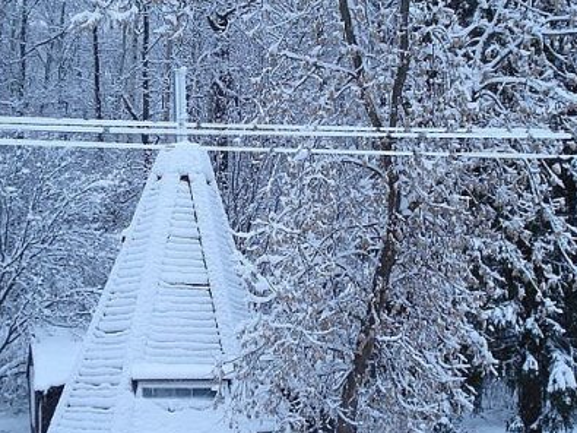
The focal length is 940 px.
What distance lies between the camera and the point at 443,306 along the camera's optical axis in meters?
9.07

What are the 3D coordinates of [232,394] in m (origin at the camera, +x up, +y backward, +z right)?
(-1.75, -9.24, -0.55)

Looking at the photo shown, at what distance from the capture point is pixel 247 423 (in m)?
10.5

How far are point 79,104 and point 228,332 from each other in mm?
17835

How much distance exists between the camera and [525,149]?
945 centimetres

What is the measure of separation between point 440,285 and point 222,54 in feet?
46.5

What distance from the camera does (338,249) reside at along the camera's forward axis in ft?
30.9

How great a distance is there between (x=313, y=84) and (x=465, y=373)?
22.4 ft

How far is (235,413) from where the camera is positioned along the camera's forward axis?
31.5 feet

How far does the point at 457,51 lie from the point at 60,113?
64.6 feet

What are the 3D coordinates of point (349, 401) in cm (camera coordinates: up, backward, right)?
(-178, -902, 59)

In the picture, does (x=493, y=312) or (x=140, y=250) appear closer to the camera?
(x=140, y=250)

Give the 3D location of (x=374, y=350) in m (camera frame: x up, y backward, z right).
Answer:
(-1.31, -9.22, 0.85)

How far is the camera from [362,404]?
9.14m

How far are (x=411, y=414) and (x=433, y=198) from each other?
2.07 metres

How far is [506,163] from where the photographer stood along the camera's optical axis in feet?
31.4

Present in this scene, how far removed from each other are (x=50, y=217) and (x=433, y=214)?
12635 mm

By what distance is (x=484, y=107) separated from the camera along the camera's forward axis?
9.23 metres

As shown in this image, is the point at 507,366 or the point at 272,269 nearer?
the point at 272,269

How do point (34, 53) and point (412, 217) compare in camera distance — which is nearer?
point (412, 217)

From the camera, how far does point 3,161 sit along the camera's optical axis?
19958mm

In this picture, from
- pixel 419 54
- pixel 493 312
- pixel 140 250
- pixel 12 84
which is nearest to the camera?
pixel 419 54

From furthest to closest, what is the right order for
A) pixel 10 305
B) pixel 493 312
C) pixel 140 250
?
pixel 10 305 > pixel 493 312 > pixel 140 250
